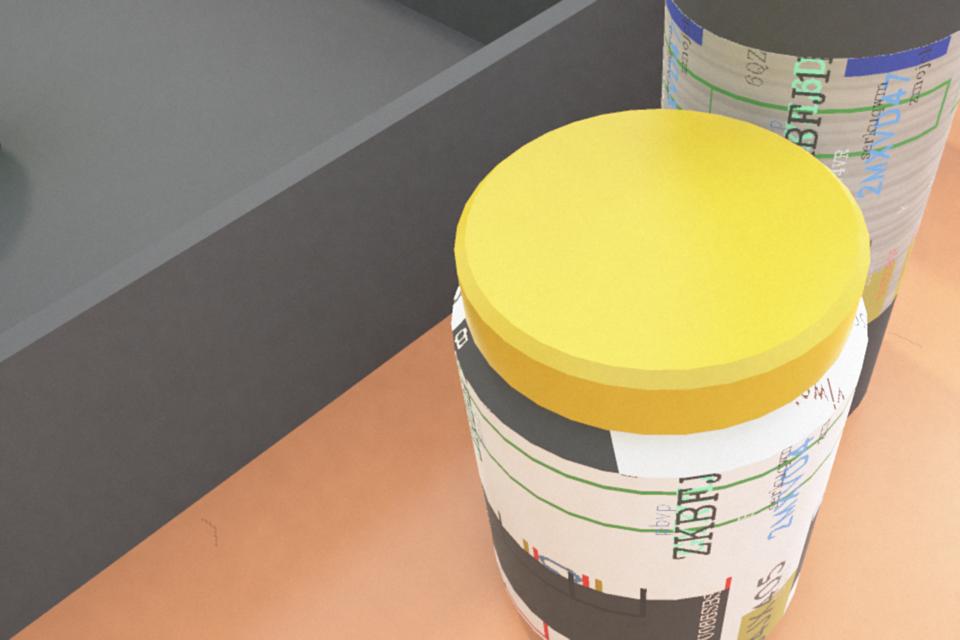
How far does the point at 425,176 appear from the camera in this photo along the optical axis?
0.818 ft

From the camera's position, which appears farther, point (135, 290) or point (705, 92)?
point (135, 290)

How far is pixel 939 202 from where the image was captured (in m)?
0.298

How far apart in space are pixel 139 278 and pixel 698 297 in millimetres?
125

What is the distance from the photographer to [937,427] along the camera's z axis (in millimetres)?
242

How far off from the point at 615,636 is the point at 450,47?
273 mm

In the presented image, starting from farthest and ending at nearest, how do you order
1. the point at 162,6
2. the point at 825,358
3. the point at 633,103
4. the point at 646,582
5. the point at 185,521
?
the point at 162,6
the point at 633,103
the point at 185,521
the point at 646,582
the point at 825,358

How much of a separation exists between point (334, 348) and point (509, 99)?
0.278 ft

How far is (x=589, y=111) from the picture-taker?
285mm

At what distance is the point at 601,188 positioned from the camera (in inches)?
6.25

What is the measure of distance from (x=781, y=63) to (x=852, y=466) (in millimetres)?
118

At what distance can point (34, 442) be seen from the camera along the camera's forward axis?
0.206 m

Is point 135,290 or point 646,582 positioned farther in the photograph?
point 135,290

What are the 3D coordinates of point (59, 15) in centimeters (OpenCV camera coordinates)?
(-20.4, -14.8, 44.9)

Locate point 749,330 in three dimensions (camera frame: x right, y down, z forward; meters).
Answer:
(0.039, 0.002, 0.134)

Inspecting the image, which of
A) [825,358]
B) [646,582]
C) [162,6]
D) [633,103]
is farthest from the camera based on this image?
[162,6]

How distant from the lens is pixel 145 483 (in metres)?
0.235

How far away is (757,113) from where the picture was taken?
6.86 inches

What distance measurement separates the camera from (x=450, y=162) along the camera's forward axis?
0.831ft

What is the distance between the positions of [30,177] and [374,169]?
0.193 meters

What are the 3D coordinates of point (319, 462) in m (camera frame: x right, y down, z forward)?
(-0.044, 0.039, 0.256)

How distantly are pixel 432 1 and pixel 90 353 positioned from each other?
0.251 m

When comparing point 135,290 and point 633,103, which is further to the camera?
point 633,103
